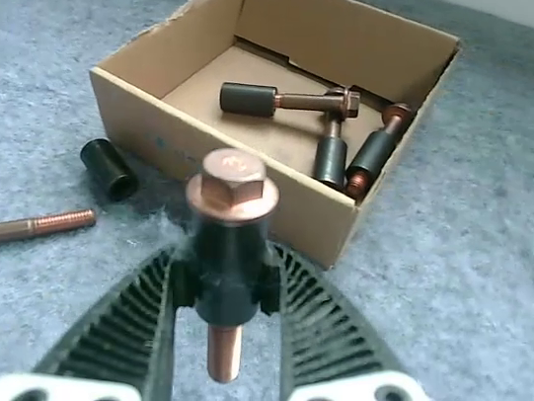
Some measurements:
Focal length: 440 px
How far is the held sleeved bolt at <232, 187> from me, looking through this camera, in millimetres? 96 millimetres
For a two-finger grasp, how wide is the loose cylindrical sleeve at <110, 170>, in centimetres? 2.0 centimetres
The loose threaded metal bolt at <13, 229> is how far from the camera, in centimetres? 21.3 centimetres
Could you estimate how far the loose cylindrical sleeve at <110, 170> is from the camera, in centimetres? 23.2 centimetres
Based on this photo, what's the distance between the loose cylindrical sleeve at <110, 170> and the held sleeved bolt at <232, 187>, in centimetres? 15.3 centimetres
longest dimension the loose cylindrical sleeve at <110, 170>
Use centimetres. 3.8 centimetres
